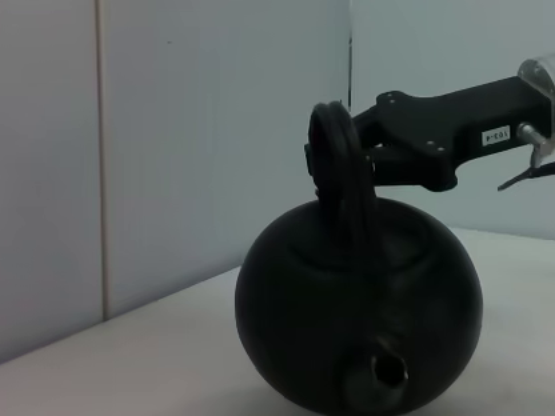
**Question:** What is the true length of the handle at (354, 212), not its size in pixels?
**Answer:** Approximately 81 mm.

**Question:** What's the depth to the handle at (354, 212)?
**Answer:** That's 385 mm.

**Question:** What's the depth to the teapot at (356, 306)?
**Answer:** Approximately 375 mm.

